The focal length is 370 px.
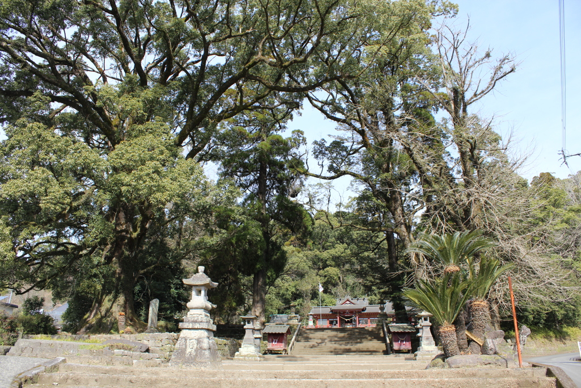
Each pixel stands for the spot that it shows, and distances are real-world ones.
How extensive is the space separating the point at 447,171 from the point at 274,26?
7.60 meters

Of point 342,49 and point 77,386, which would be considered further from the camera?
point 342,49

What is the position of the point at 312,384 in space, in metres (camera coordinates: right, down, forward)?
(0.27, 2.26, 4.38)

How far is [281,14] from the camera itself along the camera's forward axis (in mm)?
12359

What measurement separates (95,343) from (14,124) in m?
7.17

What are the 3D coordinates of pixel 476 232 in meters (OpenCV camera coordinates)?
(4.16, 0.86, 8.27)

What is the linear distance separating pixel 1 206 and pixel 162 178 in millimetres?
3966

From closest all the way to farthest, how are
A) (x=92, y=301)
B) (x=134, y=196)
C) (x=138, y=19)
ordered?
1. (x=134, y=196)
2. (x=138, y=19)
3. (x=92, y=301)

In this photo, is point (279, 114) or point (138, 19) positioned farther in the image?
point (279, 114)

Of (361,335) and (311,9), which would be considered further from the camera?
(361,335)

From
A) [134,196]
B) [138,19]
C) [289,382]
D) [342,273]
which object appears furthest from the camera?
[342,273]

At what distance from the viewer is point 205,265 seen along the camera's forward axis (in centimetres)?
1566

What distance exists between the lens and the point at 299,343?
51.2ft

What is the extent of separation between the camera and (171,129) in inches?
542

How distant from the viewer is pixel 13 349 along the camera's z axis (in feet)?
26.8

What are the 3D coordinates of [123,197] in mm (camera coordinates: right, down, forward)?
(-5020, 119, 11094)

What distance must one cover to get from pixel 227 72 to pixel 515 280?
41.7 feet

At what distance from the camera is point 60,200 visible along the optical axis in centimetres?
986

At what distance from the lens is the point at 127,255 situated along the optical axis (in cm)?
1287

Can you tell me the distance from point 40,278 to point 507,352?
13.7 m

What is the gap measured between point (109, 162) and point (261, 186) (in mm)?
7318

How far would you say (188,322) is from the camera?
7.13 m

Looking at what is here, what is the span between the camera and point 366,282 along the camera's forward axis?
63.7 ft
